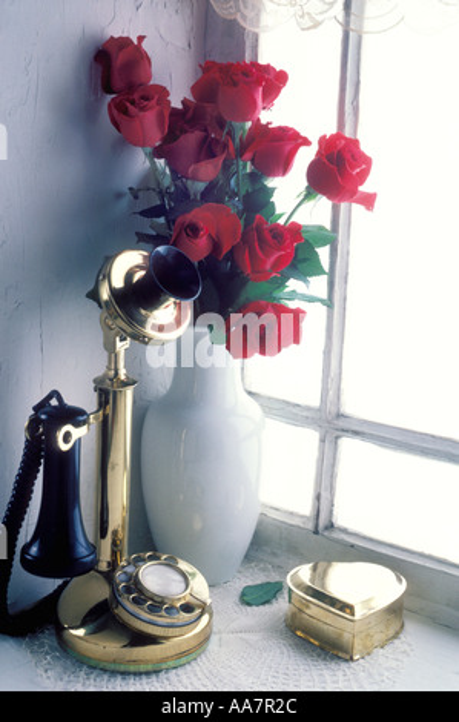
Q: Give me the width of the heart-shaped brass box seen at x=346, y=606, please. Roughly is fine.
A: 91mm
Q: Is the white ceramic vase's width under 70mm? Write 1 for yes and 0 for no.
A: 0
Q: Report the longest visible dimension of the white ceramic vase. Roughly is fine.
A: 216mm
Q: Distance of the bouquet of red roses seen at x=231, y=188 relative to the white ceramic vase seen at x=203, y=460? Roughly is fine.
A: 227mm
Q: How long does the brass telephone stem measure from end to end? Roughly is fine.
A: 200mm
